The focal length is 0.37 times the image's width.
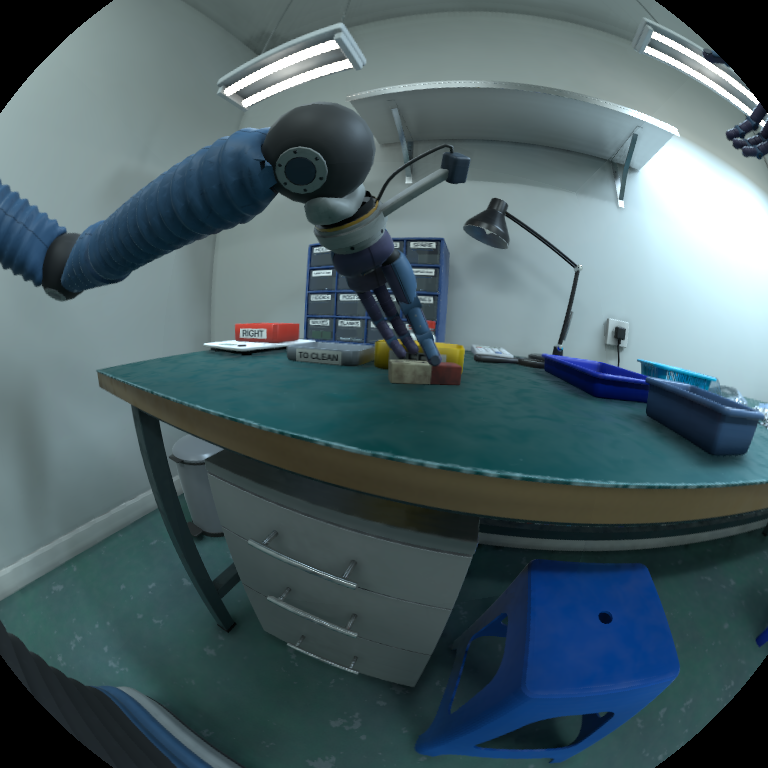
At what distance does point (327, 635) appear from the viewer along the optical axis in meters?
0.407

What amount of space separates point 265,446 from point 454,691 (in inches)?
25.14

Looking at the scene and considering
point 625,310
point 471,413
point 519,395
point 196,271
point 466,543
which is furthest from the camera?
point 196,271

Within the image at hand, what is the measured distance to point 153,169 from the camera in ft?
2.126

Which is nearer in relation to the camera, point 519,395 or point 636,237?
point 519,395

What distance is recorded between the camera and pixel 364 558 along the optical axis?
31.7 centimetres

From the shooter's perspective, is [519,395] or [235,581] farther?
[235,581]

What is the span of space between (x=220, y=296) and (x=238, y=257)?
8.31 inches

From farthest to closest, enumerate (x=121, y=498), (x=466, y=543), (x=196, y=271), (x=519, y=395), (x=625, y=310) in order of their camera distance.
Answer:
1. (x=196, y=271)
2. (x=121, y=498)
3. (x=625, y=310)
4. (x=519, y=395)
5. (x=466, y=543)

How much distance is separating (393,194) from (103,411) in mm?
1350

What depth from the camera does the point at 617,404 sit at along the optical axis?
28.0cm

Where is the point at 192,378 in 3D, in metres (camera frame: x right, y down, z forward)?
(-0.235, -0.007, 0.293)

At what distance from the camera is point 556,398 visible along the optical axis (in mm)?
297

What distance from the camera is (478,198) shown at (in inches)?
29.61

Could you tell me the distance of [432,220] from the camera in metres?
0.816

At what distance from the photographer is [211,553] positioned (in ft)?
2.565

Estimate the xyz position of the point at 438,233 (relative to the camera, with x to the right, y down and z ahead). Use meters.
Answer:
(0.177, -0.489, 0.820)

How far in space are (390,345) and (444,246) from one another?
1.490 feet

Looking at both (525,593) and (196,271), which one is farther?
(196,271)

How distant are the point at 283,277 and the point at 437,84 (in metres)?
0.885

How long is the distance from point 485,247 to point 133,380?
93.0 cm

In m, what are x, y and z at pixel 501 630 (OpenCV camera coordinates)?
(0.299, 0.627, 0.482)

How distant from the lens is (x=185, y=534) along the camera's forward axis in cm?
42.8
